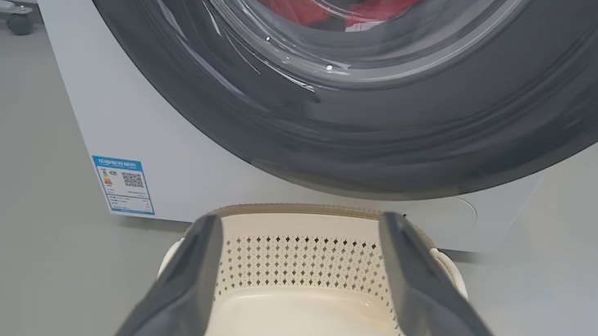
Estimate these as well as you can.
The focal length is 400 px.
- What distance separates the white washing machine located at (x=114, y=115) from the blue label located at (x=123, y=183)? (in centimetres) Say it as you would aloud.
- Ten centimetres.
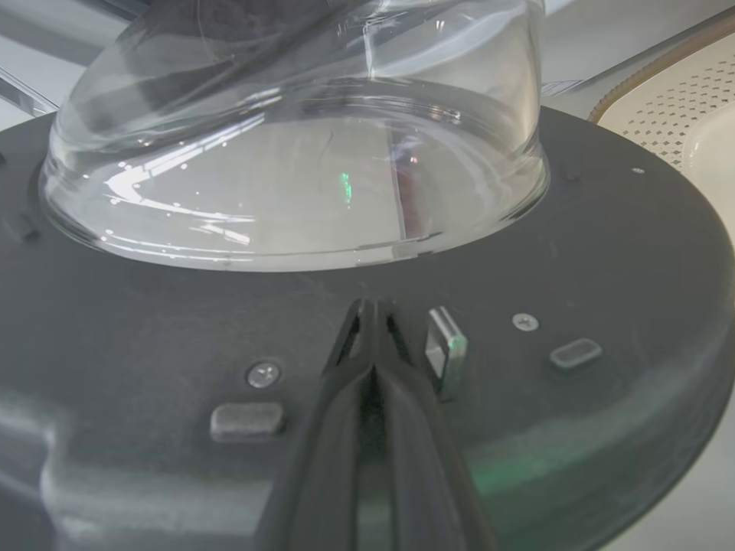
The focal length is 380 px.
- What distance separates the point at (x=720, y=142) from the point at (x=632, y=35)? (in centimetres) Say it as you would aloud.
- Thirteen centimetres.
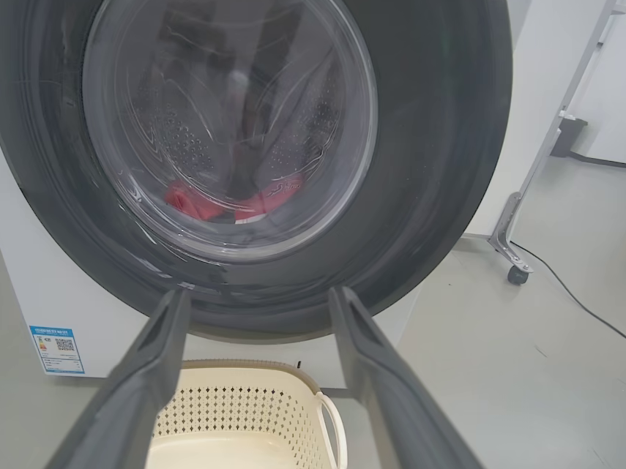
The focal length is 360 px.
- What distance separates the clothes located at (x=194, y=202) from the point at (x=524, y=278)? (in centimetres) Say it as you would aloud.
- One hundred two centimetres.
